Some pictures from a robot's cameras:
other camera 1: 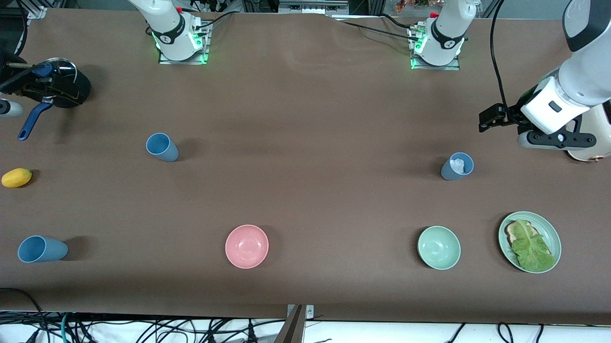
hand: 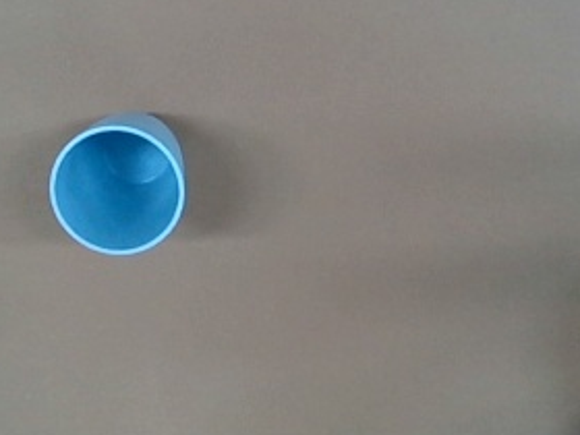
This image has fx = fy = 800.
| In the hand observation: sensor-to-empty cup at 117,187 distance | 55.5 centimetres |
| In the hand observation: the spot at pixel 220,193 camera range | 57.6 centimetres |
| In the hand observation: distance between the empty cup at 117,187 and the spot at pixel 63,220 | 9.6 centimetres |
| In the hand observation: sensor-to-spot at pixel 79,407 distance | 62.5 centimetres |
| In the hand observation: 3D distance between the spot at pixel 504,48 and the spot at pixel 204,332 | 29.8 centimetres |
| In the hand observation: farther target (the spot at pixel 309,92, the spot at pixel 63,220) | the spot at pixel 309,92 |
